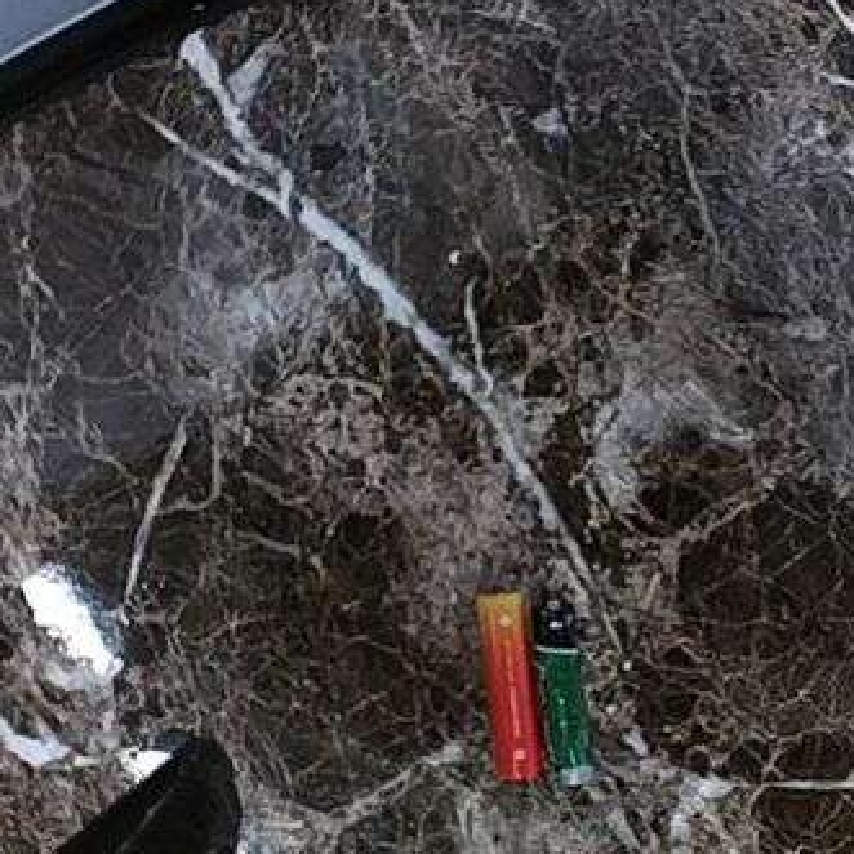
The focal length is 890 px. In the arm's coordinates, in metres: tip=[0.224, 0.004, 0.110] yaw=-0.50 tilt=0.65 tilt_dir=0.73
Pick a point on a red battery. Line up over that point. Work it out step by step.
Red battery: at (506, 641)
Going straight down, the gripper lands at: (465, 647)
Gap right in the image ≈ 0.008 m
Gap up in the image ≈ 0.002 m
Image right, in the arm's axes = (cos(yaw), sin(yaw)) = (cos(-0.50), sin(-0.50)) = (0.878, -0.479)
Image up, in the arm's axes = (-sin(yaw), cos(yaw)) = (0.479, 0.878)
Move = gap right · image right + gap up · image up = 0.008 · (0.878, -0.479) + 0.002 · (0.479, 0.878) = (0.008, -0.002) m
New position = tip + move = (0.224, 0.004) + (0.008, -0.002) = (0.232, 0.002) m
Distance to move = √(0.008² + (-0.002)²) = 0.008 m
Lined up to begin with (within 0.02 m)? 0.008 < 0.02, so yes
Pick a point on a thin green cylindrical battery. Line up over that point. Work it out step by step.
Thin green cylindrical battery: at (558, 659)
Going straight down, the gripper lands at: (465, 647)
Gap right in the image ≈ 0.020 m
Gap up in the image ≈ -0.003 m
Image right, in the arm's axes = (cos(yaw), sin(yaw)) = (cos(-0.50), sin(-0.50)) = (0.878, -0.479)
Image up, in the arm's axes = (-sin(yaw), cos(yaw)) = (0.479, 0.878)
Move = gap right · image right + gap up · image up = 0.020 · (0.878, -0.479) + (-0.003) · (0.479, 0.878) = (0.016, -0.012) m
New position = tip + move = (0.224, 0.004) + (0.016, -0.012) = (0.240, -0.008) m
Distance to move = √(0.016² + (-0.012)²) = 0.02000 m
Lined up to begin with (within 0.02 m)? 0.02000 ≥ 0.02, so no
